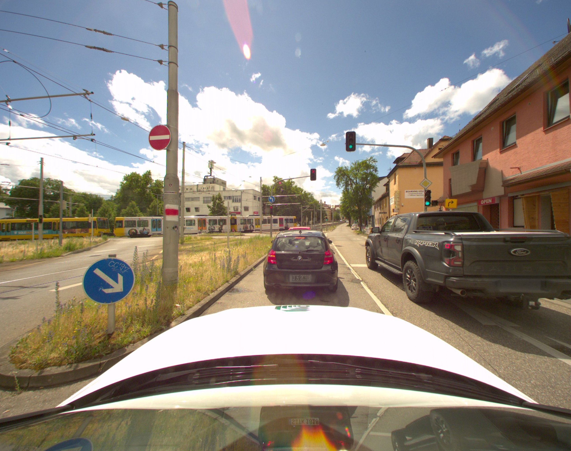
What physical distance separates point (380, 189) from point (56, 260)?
50286 millimetres

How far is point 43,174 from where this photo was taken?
27.7 meters

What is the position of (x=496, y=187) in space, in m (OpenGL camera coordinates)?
(8.66, 1.51, -8.94)

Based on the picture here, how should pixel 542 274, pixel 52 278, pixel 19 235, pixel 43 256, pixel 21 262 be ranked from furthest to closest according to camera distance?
1. pixel 19 235
2. pixel 43 256
3. pixel 21 262
4. pixel 52 278
5. pixel 542 274

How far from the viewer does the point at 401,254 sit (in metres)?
4.88

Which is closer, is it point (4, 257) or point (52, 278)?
point (52, 278)

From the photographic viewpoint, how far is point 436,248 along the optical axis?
11.4ft

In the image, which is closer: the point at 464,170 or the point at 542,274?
the point at 542,274

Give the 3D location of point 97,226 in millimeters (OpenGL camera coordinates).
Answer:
(-29679, -271, -33019)

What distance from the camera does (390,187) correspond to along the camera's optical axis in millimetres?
30930

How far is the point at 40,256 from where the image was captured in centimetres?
1061

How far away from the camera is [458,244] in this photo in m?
3.03

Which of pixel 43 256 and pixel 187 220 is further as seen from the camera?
pixel 187 220

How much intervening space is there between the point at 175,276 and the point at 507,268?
5.80 metres

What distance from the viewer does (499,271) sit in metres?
2.77

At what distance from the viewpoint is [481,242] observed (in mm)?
2804

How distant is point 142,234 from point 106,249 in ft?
77.2

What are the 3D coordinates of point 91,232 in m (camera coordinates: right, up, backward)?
(-27.05, -1.07, -29.20)

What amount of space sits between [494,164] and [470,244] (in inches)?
429

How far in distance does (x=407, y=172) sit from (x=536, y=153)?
1910 cm

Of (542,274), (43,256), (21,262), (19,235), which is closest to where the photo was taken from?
(542,274)

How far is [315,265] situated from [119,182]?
269ft

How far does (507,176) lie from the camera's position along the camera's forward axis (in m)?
9.49
